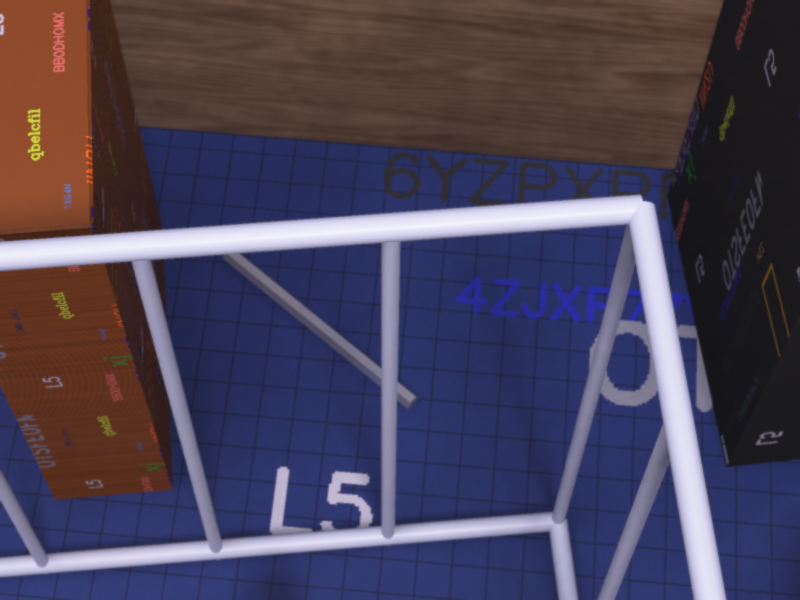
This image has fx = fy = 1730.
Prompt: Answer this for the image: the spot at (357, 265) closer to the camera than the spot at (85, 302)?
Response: No.

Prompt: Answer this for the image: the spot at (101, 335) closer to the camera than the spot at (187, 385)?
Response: Yes.

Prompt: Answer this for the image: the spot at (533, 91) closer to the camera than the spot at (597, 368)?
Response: No.

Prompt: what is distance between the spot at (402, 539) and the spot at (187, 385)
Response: Approx. 8.8 cm.

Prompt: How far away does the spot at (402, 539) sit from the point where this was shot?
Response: Approx. 52.9 cm.

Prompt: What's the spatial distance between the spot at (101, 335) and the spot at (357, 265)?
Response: Approx. 15.2 cm.

